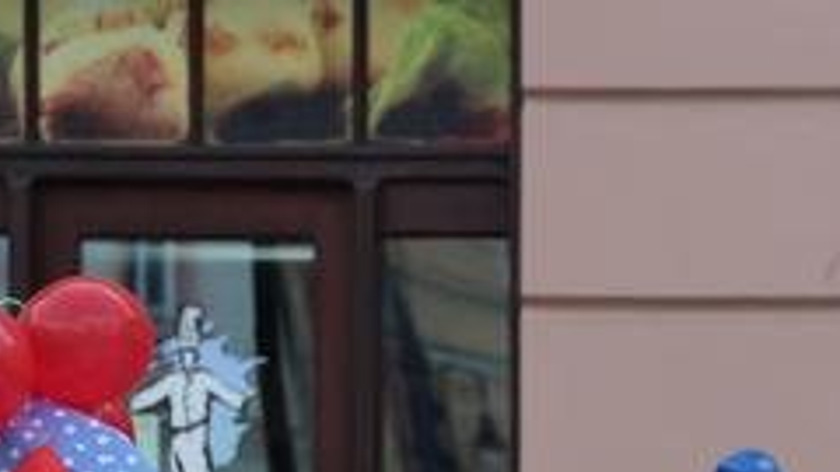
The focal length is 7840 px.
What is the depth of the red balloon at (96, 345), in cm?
1512.4
